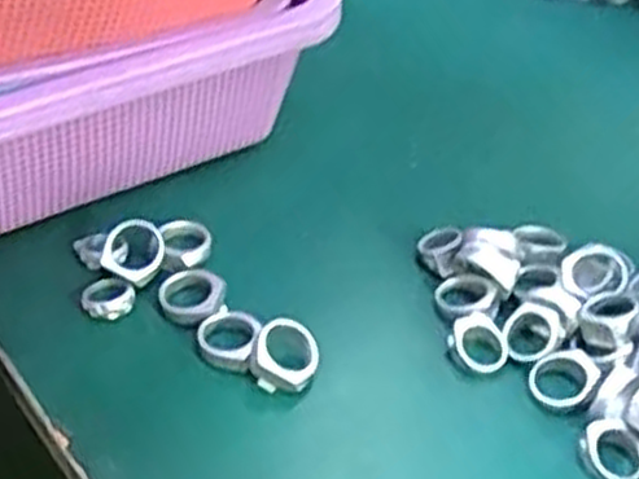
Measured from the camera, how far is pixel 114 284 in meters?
0.423

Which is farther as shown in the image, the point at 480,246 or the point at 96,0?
the point at 480,246

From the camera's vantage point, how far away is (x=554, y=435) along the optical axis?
15.29 inches

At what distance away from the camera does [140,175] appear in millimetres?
469

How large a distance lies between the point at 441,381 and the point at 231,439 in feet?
0.293

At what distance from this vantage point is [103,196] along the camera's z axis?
0.465m

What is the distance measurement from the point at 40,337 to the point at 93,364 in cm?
2.6

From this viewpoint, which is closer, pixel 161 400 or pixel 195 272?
pixel 161 400

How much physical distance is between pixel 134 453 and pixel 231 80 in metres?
0.172

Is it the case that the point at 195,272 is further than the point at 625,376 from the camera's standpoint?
Yes

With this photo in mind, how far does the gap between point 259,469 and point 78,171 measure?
0.159 m

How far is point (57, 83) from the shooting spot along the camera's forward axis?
0.388 metres

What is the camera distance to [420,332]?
0.422 m

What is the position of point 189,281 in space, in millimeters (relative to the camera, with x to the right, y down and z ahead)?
(-56, 18, 425)

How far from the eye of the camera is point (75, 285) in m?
0.429

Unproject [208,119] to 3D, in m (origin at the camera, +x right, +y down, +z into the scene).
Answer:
(-0.052, -0.056, 0.459)

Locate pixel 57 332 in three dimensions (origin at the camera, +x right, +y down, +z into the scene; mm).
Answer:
(-109, 39, 404)

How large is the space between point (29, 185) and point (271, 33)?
126 mm

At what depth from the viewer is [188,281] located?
1.392ft

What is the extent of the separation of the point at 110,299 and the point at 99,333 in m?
0.016

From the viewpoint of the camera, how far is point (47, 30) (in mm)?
397
